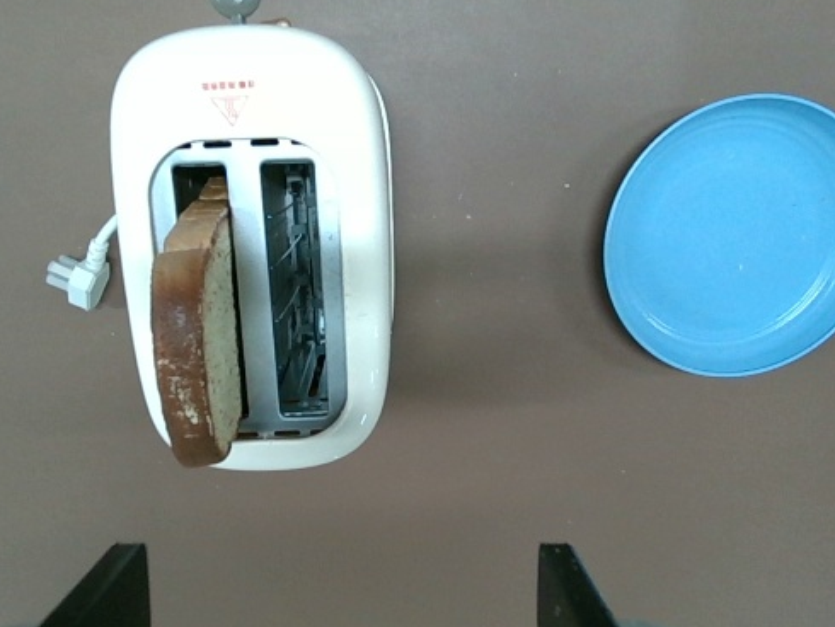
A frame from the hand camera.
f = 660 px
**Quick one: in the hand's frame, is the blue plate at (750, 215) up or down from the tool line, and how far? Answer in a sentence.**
Aligning the fingers with the blue plate, as seen in the wrist camera, takes a vertical move of 10.0 centimetres up.

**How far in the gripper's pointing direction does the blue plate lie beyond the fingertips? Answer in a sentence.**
To be level with the blue plate, the gripper must still advance 31.6 centimetres.

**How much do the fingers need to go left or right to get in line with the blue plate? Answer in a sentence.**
The lateral offset of the blue plate from the gripper fingertips is 27.0 centimetres to the right.

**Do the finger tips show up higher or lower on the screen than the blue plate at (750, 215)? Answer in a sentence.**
The finger tips are lower in the photo.

